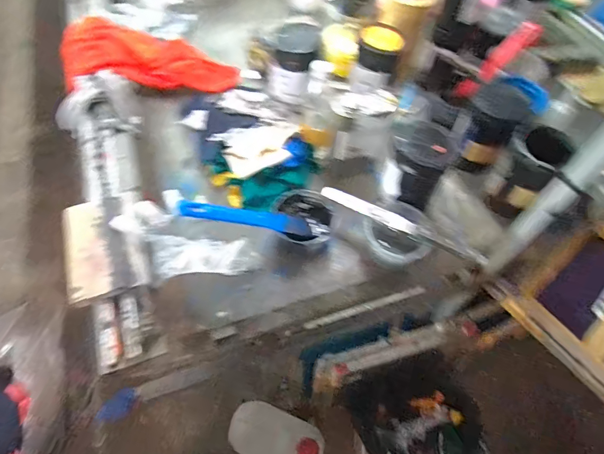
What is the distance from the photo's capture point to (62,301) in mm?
1219

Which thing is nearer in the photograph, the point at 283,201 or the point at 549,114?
the point at 283,201

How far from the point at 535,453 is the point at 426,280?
62.3cm

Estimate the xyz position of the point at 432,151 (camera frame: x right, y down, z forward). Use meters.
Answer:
(0.219, -0.127, 0.654)

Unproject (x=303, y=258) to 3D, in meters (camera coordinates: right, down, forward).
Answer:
(0.002, 0.056, 0.703)

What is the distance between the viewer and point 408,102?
2.929ft

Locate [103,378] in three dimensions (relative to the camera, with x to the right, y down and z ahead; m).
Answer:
(-0.635, 0.486, 1.247)

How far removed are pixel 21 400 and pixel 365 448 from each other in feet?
3.237

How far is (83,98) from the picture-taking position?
84.0 cm

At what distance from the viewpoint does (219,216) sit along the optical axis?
60.0cm

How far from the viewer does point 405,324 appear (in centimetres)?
98.7

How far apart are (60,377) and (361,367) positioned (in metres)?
0.917

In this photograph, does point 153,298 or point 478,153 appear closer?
point 153,298

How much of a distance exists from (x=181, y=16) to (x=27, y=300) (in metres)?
0.992

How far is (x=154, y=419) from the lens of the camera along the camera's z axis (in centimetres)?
127.2

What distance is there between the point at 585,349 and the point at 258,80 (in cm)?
94.4

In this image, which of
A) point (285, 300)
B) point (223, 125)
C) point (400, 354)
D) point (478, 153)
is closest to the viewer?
point (285, 300)

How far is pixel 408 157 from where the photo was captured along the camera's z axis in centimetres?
64.5

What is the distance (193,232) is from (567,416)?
100.7 cm

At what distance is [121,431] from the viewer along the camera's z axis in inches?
48.65

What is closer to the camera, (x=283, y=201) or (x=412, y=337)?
(x=283, y=201)

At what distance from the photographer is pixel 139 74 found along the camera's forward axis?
880 millimetres

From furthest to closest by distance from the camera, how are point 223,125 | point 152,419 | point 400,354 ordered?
point 152,419 → point 400,354 → point 223,125
